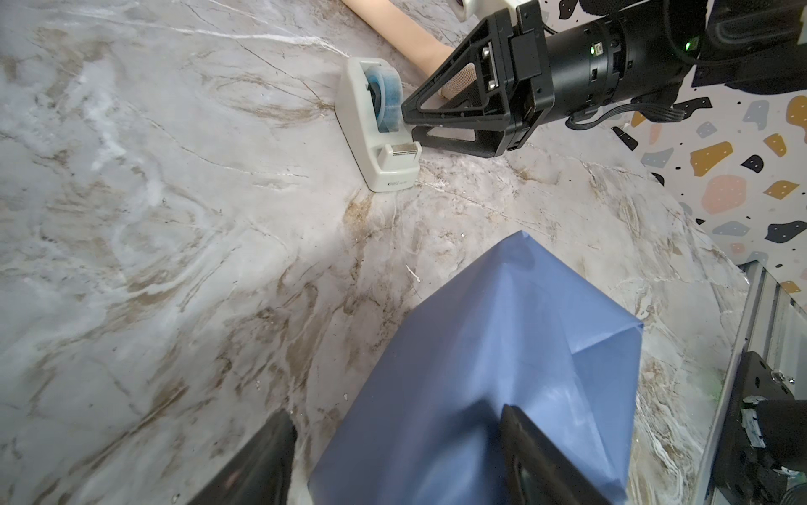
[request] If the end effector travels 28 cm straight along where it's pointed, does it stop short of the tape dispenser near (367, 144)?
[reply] No.
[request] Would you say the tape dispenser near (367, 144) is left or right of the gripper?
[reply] The tape dispenser near (367, 144)? left.
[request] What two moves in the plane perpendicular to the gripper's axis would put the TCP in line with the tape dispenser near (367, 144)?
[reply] Move the gripper 2.5 cm left and 6.5 cm up.
